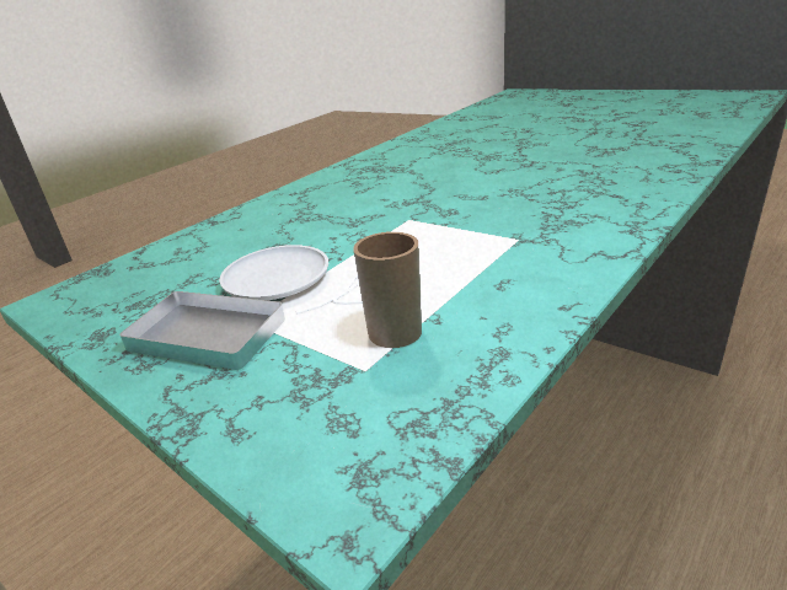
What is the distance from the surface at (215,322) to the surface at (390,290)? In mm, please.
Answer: 269
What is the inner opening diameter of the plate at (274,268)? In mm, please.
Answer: 155
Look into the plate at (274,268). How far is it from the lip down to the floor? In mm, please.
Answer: 18
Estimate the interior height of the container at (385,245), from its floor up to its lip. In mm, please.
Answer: 114
